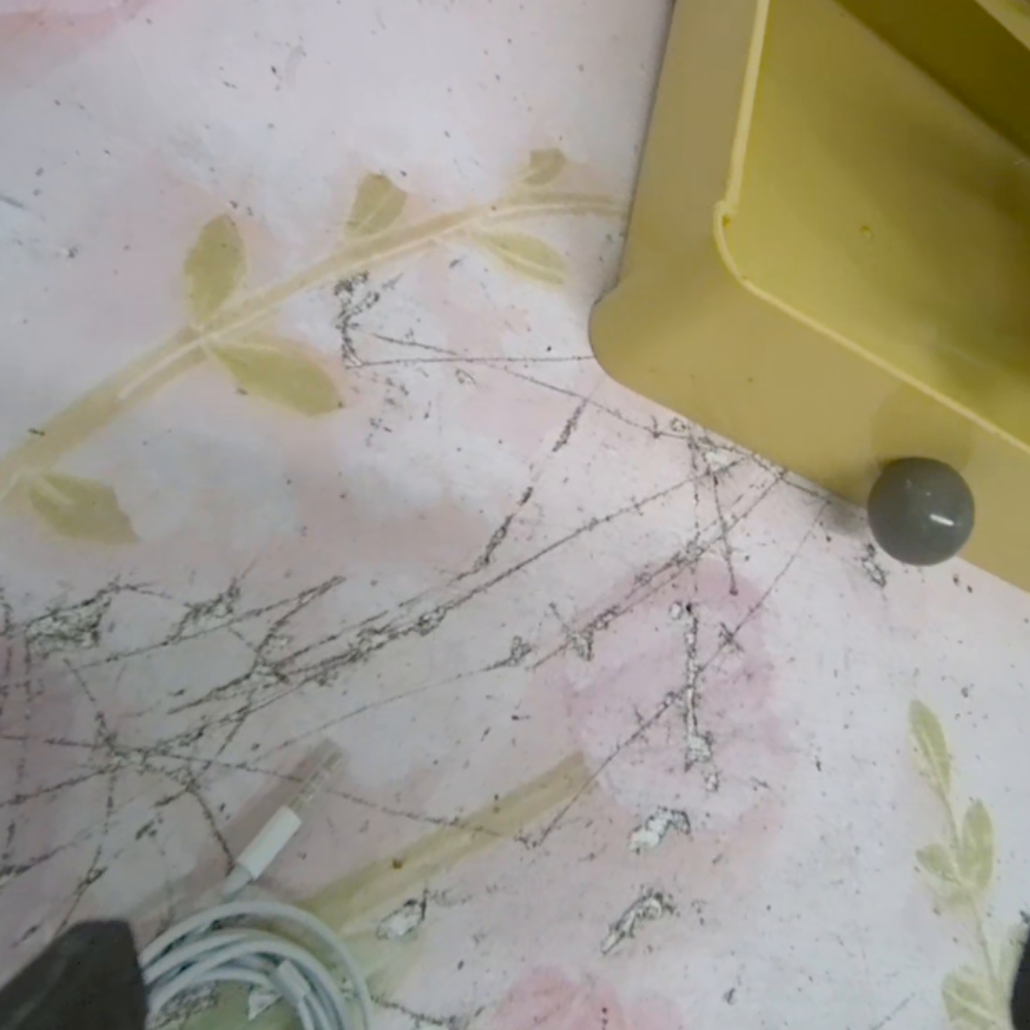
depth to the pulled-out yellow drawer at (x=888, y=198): 34.9 cm.
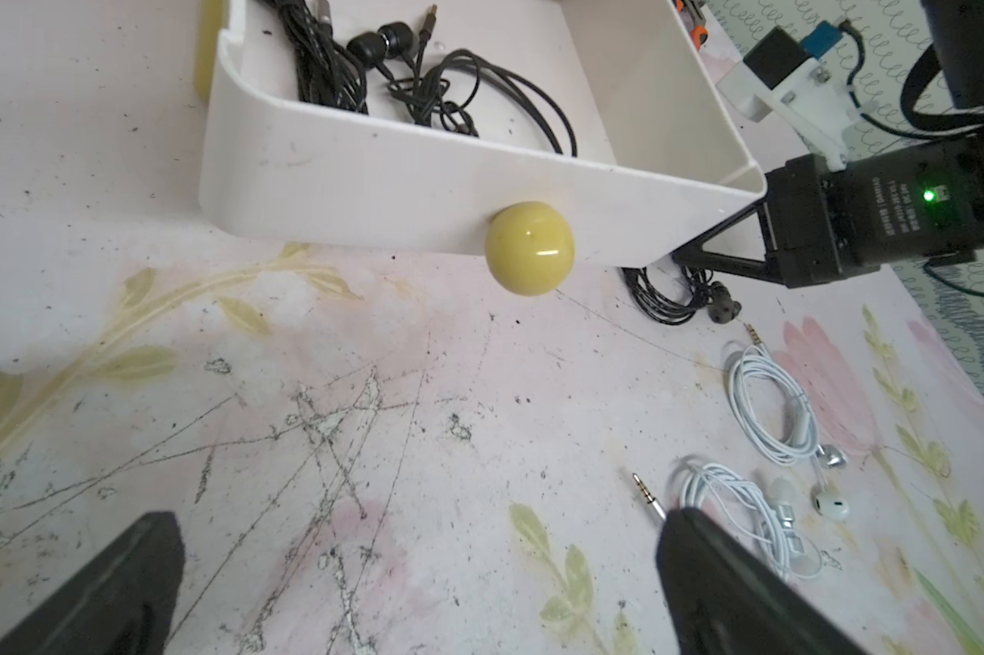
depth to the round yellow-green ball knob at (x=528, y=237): 15.7 cm.
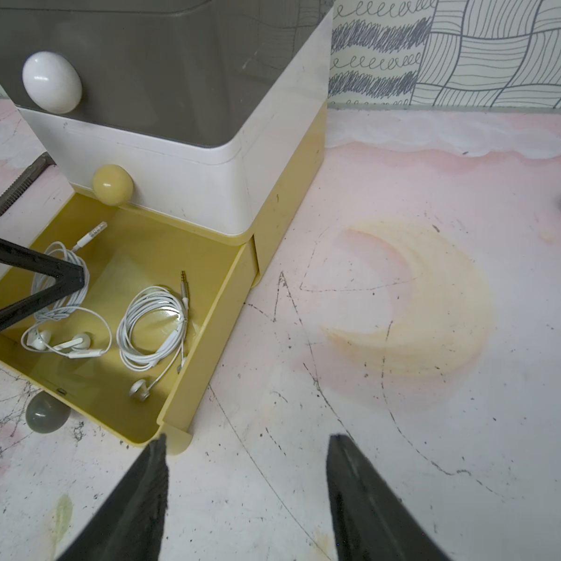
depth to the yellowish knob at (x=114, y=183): 22.7 cm.
